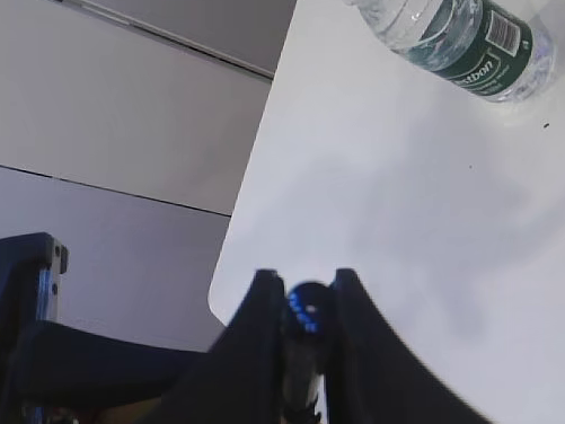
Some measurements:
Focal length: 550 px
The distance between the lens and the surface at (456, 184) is 43.9 cm.
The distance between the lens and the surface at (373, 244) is 51.4 cm.
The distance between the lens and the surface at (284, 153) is 70.2 cm.
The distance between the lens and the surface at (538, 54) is 37.3 cm.
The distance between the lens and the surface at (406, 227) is 48.1 cm.
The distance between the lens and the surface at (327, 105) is 63.4 cm.
